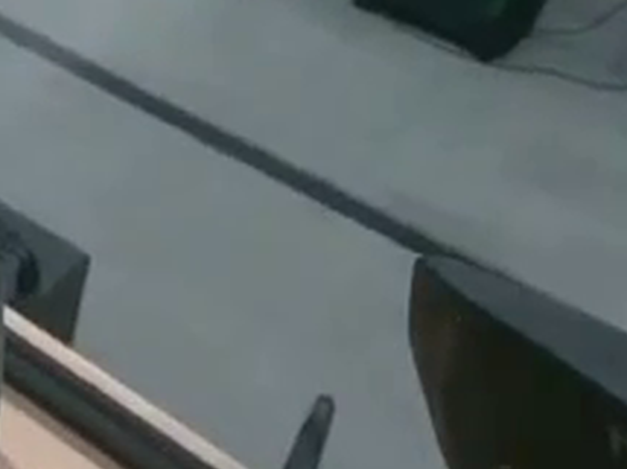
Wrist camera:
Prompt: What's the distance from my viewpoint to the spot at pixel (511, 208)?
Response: About 2263 mm

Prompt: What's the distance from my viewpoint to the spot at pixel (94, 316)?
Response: About 1663 mm

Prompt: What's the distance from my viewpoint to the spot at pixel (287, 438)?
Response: About 1612 mm

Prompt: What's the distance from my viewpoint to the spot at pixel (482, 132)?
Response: About 2473 mm

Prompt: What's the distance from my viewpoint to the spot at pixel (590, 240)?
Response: About 2265 mm

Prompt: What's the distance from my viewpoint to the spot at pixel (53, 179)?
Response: About 1887 mm

